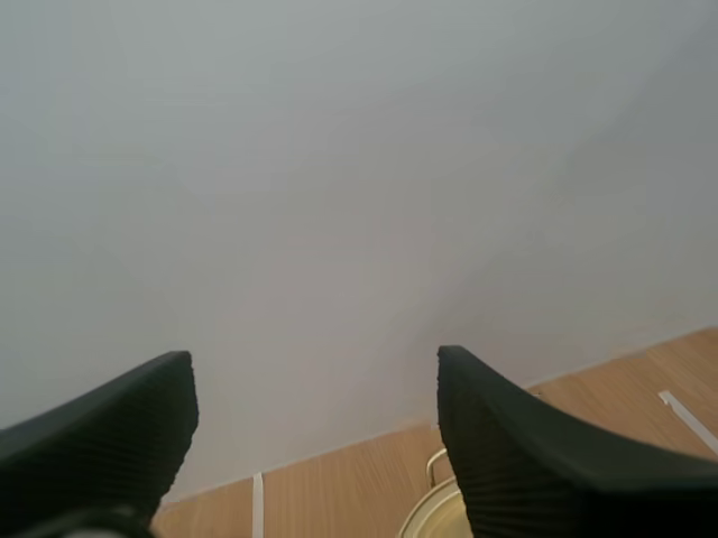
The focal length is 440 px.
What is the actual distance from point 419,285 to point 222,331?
7.16 inches

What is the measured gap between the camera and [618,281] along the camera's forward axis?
0.45 m

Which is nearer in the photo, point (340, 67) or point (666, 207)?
point (340, 67)

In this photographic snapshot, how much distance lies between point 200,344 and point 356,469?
22.5 cm

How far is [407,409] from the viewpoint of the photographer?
19.41 inches

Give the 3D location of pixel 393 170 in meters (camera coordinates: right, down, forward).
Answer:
(0.020, -0.075, 0.337)

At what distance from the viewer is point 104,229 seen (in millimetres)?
316

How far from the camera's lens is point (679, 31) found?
322 mm

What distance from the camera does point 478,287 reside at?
417mm

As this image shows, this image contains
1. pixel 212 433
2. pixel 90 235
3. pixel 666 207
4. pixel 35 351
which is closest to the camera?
pixel 90 235

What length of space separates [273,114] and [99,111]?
0.355 feet

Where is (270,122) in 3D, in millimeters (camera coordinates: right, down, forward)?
(-66, -99, 297)

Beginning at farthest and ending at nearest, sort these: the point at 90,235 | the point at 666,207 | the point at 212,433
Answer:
the point at 212,433
the point at 666,207
the point at 90,235

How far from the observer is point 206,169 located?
1.006 ft

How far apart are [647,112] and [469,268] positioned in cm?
19.2

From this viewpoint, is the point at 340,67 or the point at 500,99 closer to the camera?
the point at 340,67

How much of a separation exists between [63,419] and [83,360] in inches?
14.22

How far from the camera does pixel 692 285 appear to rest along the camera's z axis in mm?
472

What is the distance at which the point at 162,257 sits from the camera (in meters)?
0.34

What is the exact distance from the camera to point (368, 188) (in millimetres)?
342

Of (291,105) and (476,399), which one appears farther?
(291,105)

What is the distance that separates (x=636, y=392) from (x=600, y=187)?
0.24 m

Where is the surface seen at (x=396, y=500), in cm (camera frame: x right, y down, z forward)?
(3.0, 23.7, 44.1)
